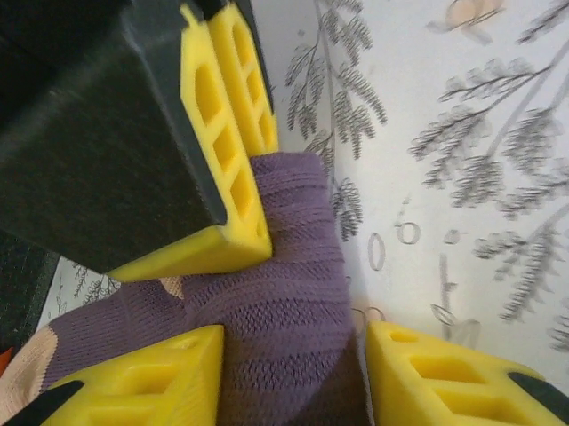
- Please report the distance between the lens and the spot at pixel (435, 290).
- 3.8 inches
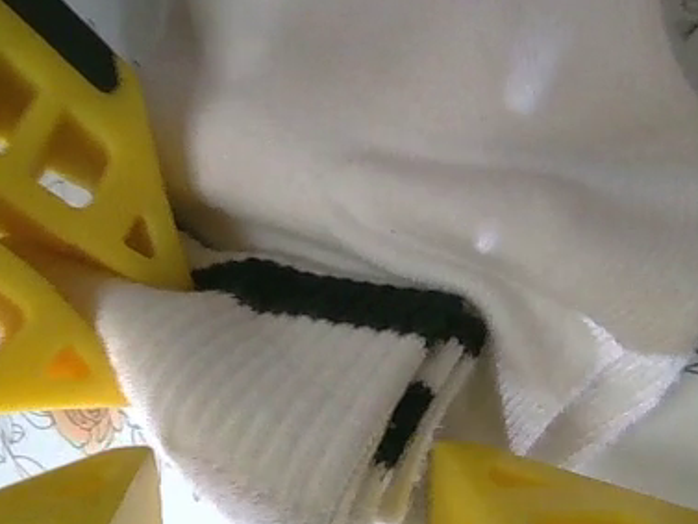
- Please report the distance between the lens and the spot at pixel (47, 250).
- 3.8 inches
